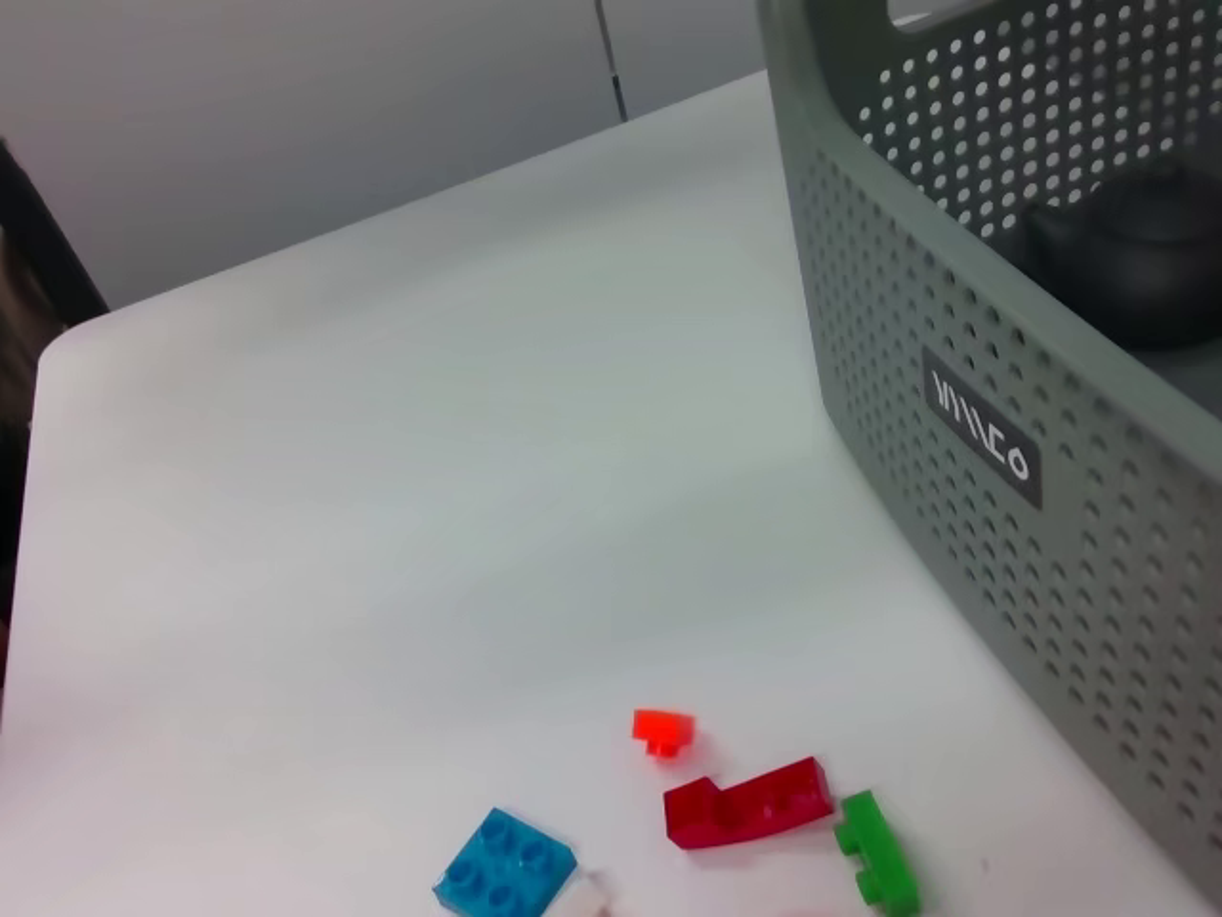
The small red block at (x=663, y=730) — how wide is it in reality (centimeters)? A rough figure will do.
The small red block at (x=663, y=730): about 2 centimeters.
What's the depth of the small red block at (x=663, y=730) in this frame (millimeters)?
371 millimeters.
